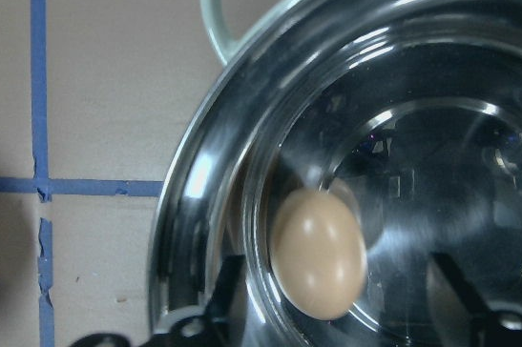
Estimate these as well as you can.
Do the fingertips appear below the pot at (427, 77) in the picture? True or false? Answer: True.
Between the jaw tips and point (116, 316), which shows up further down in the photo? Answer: In the photo, point (116, 316) appears further down.
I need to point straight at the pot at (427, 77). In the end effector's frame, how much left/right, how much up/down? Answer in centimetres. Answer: Aligning the claw with the pot at (427, 77) in the gripper's own frame takes 4.8 cm to the right and 7.2 cm up.
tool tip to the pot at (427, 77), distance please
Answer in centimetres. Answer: Right now, the pot at (427, 77) is 10.5 cm from the gripper tips.
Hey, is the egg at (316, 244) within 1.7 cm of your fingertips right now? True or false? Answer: false
